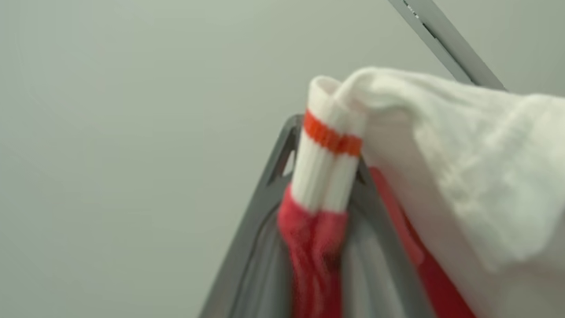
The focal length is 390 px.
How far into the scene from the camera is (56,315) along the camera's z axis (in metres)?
0.436

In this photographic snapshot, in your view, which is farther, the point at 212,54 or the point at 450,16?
the point at 450,16

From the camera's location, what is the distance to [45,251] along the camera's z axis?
0.438m

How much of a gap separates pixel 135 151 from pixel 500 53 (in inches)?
27.54

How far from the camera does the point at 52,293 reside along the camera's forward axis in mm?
437

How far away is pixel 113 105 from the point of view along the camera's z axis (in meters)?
0.476

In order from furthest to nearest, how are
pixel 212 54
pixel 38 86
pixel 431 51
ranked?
pixel 431 51 → pixel 212 54 → pixel 38 86

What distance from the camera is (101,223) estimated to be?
0.460m

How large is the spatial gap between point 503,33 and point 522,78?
0.330 ft

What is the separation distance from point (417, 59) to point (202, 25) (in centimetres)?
37.7

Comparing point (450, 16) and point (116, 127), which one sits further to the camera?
point (450, 16)

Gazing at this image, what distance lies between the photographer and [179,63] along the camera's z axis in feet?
1.667

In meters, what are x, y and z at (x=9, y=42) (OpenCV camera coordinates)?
(-0.324, -0.138, 0.448)

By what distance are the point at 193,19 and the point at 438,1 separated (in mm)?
478

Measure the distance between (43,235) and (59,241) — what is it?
0.017 meters

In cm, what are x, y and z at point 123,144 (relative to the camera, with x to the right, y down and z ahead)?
(-19.2, -1.9, 47.5)

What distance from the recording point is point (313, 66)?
0.575 metres

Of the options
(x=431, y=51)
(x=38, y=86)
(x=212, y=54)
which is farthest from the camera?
(x=431, y=51)

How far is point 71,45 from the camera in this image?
467mm

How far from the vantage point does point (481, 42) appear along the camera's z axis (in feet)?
2.347

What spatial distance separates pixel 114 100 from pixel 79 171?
9.3 centimetres

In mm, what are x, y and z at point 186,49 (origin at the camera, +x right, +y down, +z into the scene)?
(-130, -149, 514)

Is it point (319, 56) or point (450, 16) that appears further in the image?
point (450, 16)
